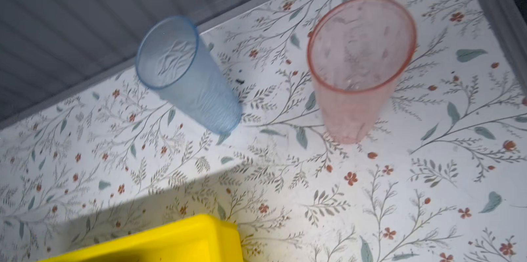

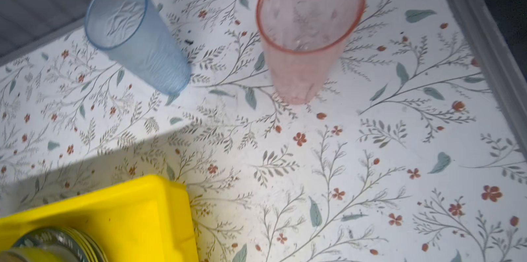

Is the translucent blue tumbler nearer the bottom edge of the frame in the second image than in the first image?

no

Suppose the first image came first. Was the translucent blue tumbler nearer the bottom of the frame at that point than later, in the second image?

yes

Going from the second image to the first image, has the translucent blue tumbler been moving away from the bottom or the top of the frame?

the top

